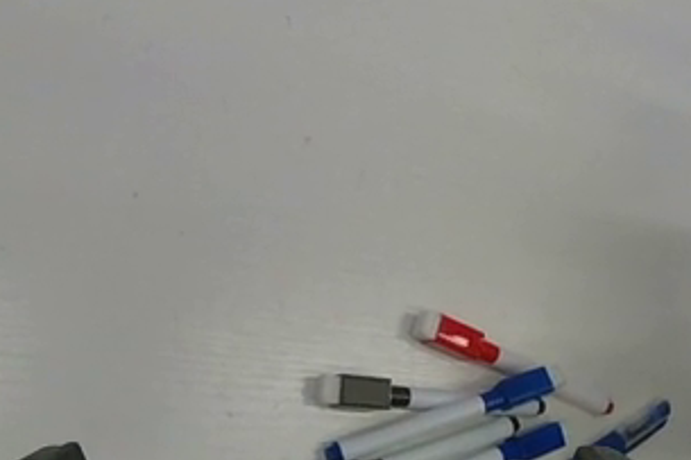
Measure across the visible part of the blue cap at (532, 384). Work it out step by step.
Physical span ≈ 3.5 cm
Endpoints: (486, 402), (559, 375)
Span in pixels = √((559 − 486)² + (402 − 375)²) = 78 px
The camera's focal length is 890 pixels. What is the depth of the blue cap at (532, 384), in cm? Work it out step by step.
Distance = focal length × physical span / span in pixels = 890 × 3.5 / 78 = 39.9 cm
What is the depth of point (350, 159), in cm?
37.6
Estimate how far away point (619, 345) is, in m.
0.433
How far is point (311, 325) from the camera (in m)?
0.363
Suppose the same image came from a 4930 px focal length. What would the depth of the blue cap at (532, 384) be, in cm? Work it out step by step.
Distance = focal length × physical span / span in pixels = 4930 × 3.5 / 78 = 221.2 cm
